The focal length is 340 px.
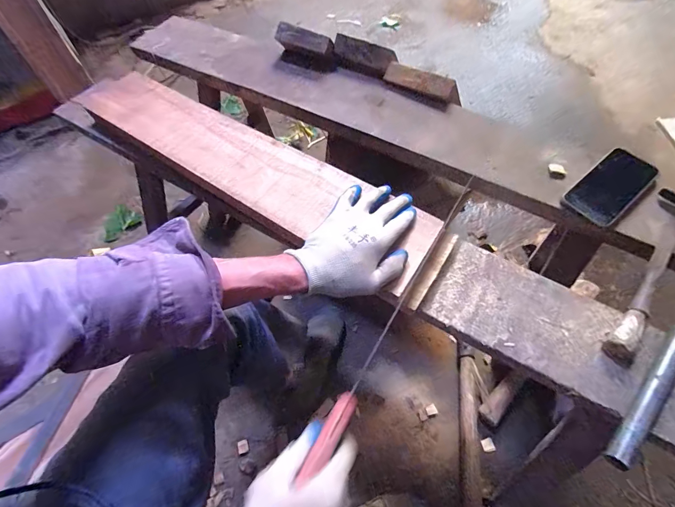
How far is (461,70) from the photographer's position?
1472mm

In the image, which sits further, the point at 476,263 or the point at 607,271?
the point at 607,271

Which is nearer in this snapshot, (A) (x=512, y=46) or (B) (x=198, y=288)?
(B) (x=198, y=288)

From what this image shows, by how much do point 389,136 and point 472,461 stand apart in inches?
27.67

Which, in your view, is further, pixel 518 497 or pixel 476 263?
pixel 518 497

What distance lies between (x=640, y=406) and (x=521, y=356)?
11.9 centimetres

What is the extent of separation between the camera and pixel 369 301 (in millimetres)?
905

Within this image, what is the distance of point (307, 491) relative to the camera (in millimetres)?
289

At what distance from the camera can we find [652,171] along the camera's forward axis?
1.772ft

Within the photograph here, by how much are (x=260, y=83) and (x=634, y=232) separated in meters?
0.690

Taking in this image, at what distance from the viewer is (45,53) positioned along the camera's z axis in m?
1.122

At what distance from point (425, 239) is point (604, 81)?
5.294 ft

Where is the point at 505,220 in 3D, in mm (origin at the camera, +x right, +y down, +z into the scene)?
(547, -107, 1091)

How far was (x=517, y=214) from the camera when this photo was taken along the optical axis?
1.097 meters

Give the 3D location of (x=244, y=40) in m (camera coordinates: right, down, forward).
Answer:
(-0.208, -0.475, 0.751)

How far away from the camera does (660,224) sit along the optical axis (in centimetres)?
49.6

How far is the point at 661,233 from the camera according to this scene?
0.487 meters

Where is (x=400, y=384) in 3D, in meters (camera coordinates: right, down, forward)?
(0.156, 0.324, 0.835)

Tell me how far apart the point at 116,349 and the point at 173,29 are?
0.806 m

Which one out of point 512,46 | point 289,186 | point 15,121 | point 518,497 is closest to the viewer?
point 289,186

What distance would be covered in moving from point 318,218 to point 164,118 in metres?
0.340

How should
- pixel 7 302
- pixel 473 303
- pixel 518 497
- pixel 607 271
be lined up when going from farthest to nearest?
pixel 607 271, pixel 518 497, pixel 473 303, pixel 7 302

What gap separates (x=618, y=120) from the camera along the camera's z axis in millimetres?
1321
